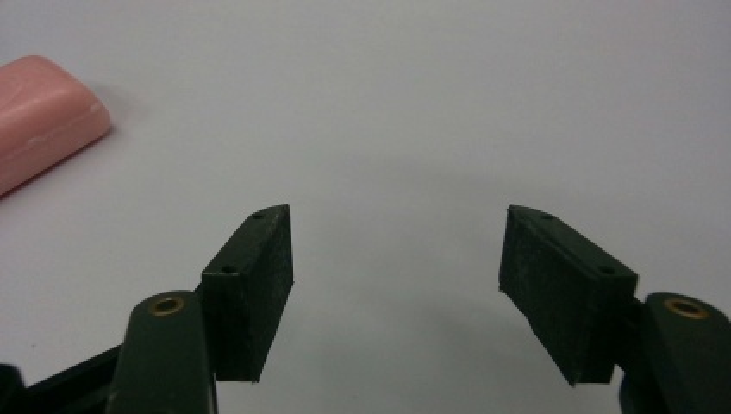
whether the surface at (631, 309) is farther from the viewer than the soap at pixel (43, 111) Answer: no
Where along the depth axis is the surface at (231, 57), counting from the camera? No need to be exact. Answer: It's about 22 centimeters away.
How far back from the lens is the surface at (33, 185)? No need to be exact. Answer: The camera is 17 centimeters from the surface at (33, 185).
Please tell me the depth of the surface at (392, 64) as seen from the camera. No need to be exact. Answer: Its depth is about 21 centimeters.
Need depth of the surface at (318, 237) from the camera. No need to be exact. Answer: 14 centimeters from the camera.
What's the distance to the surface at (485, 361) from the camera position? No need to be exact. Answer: Its depth is about 11 centimeters.
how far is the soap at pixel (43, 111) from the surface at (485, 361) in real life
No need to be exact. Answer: approx 20 centimeters
